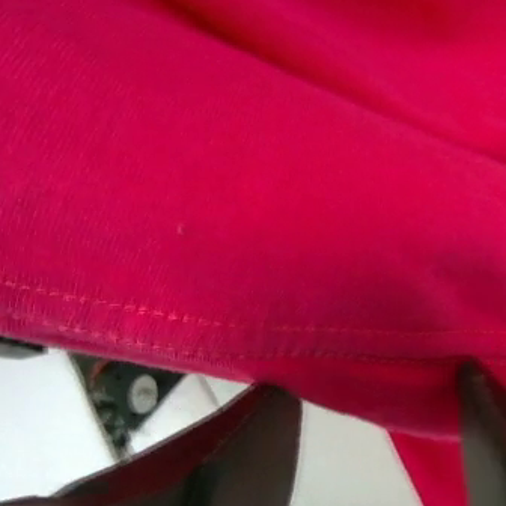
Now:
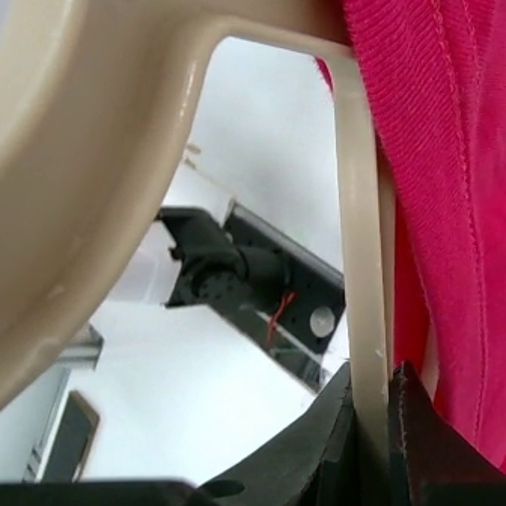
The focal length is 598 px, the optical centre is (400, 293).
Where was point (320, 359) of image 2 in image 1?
[126, 432]
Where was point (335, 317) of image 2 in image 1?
[156, 391]
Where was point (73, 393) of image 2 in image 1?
out of view
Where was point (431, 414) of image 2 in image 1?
on the gripper
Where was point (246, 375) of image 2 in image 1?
[53, 411]
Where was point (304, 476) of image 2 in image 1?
on the gripper
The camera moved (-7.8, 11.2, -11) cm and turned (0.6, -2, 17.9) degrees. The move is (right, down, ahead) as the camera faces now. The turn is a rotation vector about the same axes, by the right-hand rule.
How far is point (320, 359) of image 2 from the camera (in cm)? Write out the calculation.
Same point in image 1: (126, 432)
Lens distortion: small
With the camera's turn undone = (126, 432) rotated by (-0.6, 2, -17.9) degrees = (206, 510)
Parallax in y = 510 - 359 = 151 px
Pixels from centre = 510 - 293 = 217 px
Depth = (focal length * move down - pixels from centre * move ahead) / parallax = (598 * 11.2 - 217 * (-11)) / 151 = (6697.6 - (-2387)) / 151 = 9084.6 / 151 = 60.2 cm
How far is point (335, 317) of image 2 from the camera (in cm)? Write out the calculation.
Same point in image 1: (156, 391)
Lens distortion: small
With the camera's turn undone = (156, 391) rotated by (-0.6, 2, -17.9) degrees = (221, 462)
Parallax in y = 462 - 317 = 145 px
Pixels from centre = 462 - 293 = 169 px
Depth = (focal length * move down - pixels from centre * move ahead) / parallax = (598 * 11.2 - 169 * (-11)) / 145 = (6697.6 - (-1859)) / 145 = 8556.6 / 145 = 59.0 cm
